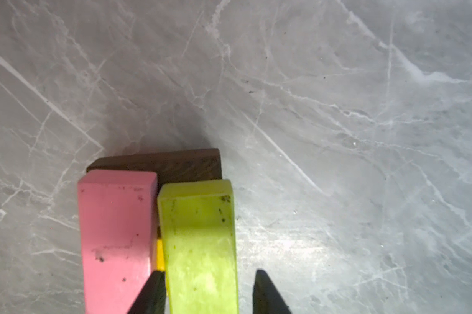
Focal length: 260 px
Measured along the approach axis, the fingertips are short of the pink block @ 117,212 by 18 millimetres.
The planar move that aligns the end effector with the lime-green block @ 194,205 is 5 millimetres left and 20 millimetres up.
To line the gripper up with the pink block @ 117,212 in its own frame, it must move 18 millimetres up.
The gap from the gripper tips to the brown block @ 196,164 is around 45 millimetres.
The remaining forward travel before the fingers are even with the lime-green block @ 194,205 is 19 millimetres.
